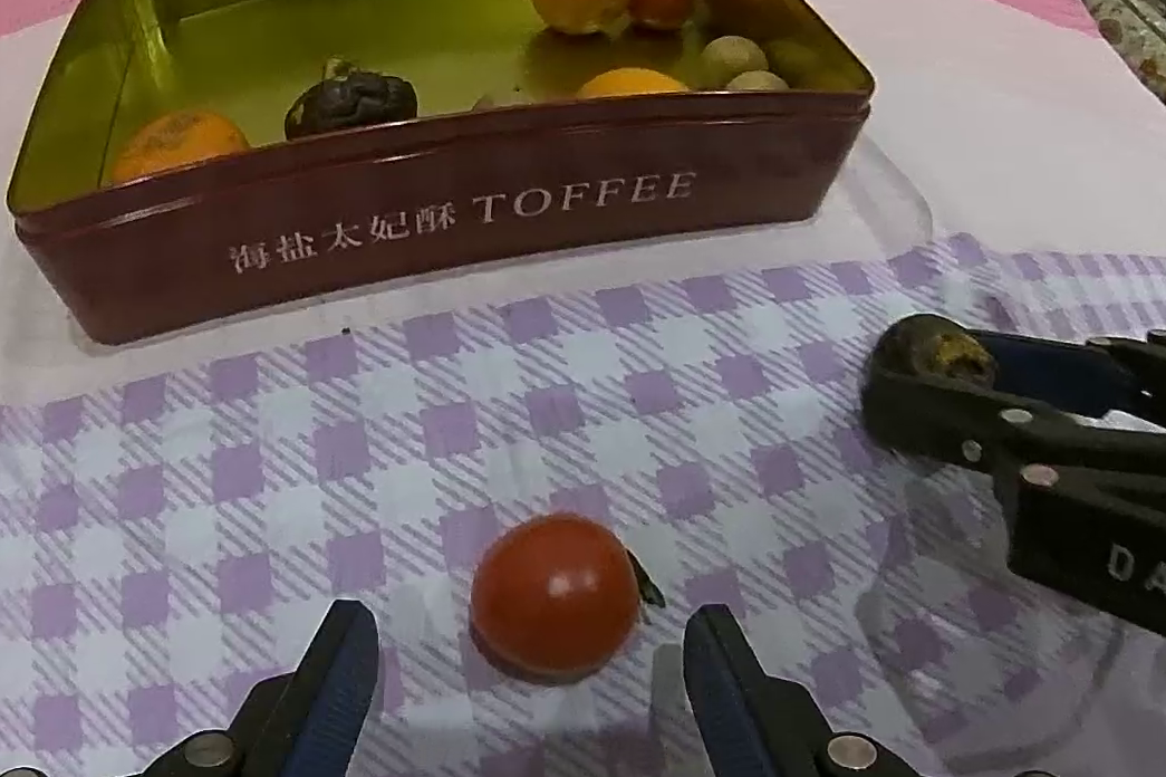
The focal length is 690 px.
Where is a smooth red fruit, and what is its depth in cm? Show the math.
Location: (552, 601)
Edges: (478, 568), (634, 625)
Size in the image = √((634 - 478)² + (625 - 568)²) = 166 px
Physical size ≈ 3.1 cm
Depth = focal length × physical size / size in the image = 690 × 3.1 / 166 = 12.9 cm
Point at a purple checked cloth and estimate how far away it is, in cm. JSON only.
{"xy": [68, 586], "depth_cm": 13.2}
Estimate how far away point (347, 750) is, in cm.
9.6
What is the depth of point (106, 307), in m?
0.15
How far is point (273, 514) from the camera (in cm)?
14.6
